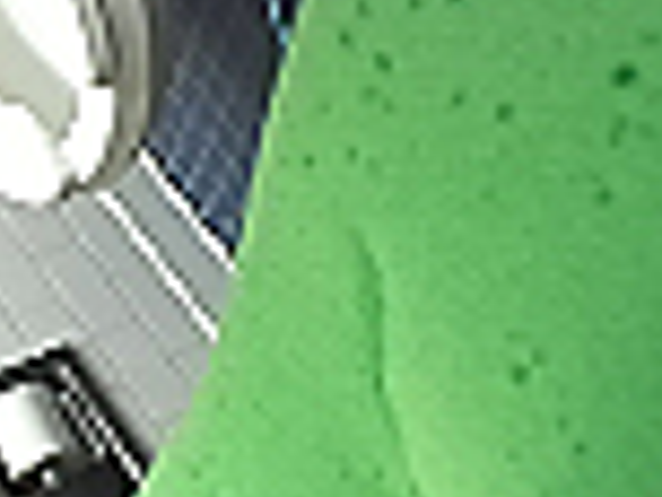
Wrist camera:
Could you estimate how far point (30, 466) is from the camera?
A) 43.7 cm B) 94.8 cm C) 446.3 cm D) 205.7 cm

B

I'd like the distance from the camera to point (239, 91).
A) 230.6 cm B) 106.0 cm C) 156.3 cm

B

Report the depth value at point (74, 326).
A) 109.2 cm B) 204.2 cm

A

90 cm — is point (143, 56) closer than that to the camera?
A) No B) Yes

B

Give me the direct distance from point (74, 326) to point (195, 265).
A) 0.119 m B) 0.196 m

B

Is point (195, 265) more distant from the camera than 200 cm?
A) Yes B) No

B

